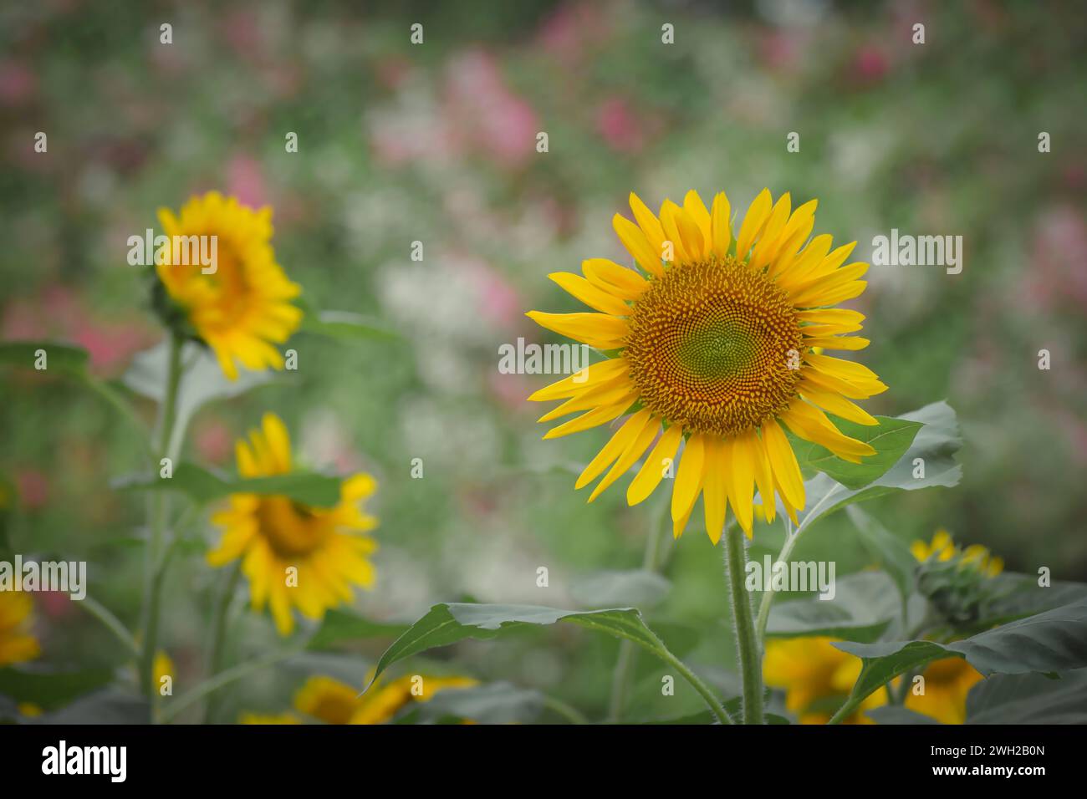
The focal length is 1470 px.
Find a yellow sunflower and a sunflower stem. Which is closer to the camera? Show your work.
Yellow sunflower: at (714, 355), depth: about 69.6 cm
Sunflower stem: at (159, 528), depth: about 93.0 cm
Comparison: 69.6 < 93.0
Closer: yellow sunflower
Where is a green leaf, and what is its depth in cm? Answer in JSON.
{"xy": [522, 618], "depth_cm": 63.5}
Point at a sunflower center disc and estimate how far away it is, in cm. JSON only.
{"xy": [716, 347], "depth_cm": 70.0}
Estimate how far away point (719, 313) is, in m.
0.701
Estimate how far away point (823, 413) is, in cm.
68.6
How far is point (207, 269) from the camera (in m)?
0.919
